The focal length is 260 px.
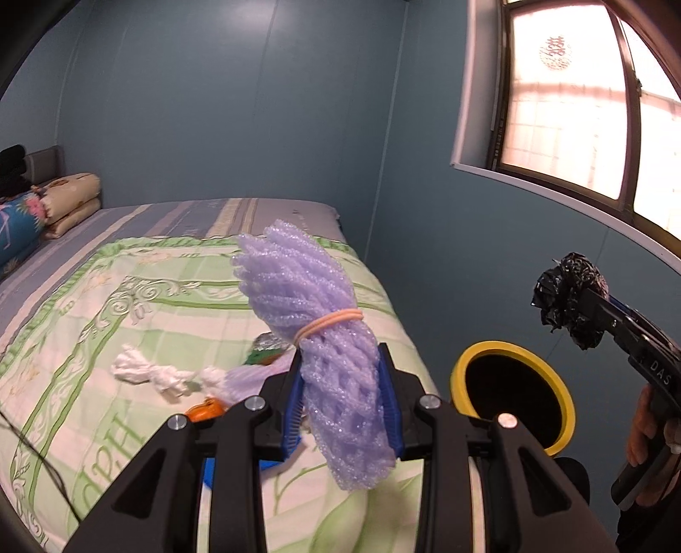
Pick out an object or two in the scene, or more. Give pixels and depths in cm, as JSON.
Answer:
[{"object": "yellow-rimmed round bin", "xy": [513, 393], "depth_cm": 44.3}]

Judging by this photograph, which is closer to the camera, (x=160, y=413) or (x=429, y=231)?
(x=160, y=413)

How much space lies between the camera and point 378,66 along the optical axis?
121.3 centimetres

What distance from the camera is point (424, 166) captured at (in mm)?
1078

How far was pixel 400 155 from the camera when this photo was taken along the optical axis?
1.32 meters

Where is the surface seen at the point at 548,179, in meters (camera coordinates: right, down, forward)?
(0.666, -0.351, 0.585)

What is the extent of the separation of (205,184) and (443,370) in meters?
1.70

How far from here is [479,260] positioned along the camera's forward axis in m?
0.75

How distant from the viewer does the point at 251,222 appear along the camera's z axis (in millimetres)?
1097

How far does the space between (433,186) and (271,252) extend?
109.2 cm

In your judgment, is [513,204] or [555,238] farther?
[513,204]

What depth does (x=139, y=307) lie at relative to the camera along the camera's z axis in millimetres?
451

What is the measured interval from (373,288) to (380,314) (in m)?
0.12

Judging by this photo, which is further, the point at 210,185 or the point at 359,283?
the point at 210,185

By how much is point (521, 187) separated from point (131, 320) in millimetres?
1006

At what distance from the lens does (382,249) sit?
1585 millimetres

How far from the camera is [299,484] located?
232 millimetres

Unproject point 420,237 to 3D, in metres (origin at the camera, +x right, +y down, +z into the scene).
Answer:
(0.363, -0.234, 1.133)
